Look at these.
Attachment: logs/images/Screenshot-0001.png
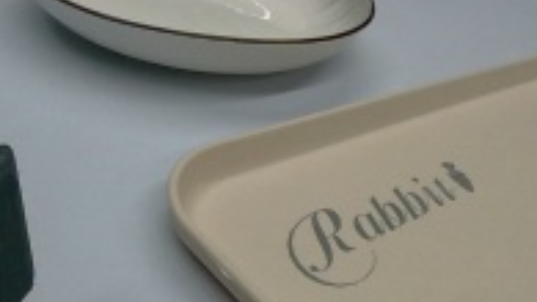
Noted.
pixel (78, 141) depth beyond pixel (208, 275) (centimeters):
4.6
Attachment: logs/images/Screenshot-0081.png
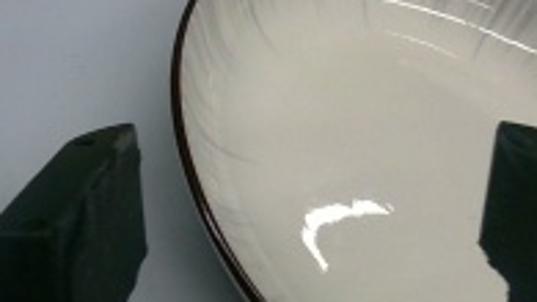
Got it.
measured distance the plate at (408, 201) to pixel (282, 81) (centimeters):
5.5
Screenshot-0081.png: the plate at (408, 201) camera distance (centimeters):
18.5
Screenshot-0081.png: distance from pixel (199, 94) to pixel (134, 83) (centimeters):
3.1
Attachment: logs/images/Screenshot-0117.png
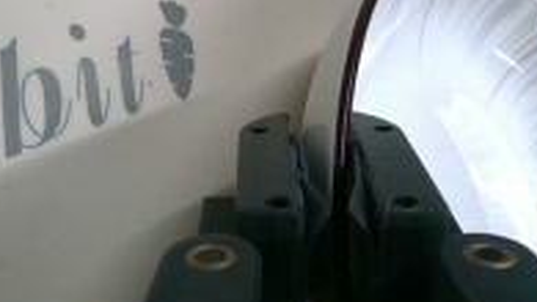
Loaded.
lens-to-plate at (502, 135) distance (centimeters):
19.8
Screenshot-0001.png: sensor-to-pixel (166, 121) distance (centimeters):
24.3
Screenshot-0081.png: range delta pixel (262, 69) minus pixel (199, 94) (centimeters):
3.1
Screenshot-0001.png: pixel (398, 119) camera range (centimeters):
27.5
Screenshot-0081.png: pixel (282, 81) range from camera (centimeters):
18.9
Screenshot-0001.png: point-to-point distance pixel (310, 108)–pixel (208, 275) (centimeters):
12.3
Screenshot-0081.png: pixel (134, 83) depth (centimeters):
17.5
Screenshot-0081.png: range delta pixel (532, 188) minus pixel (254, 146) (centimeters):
-8.3
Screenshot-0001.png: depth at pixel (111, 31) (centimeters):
24.7
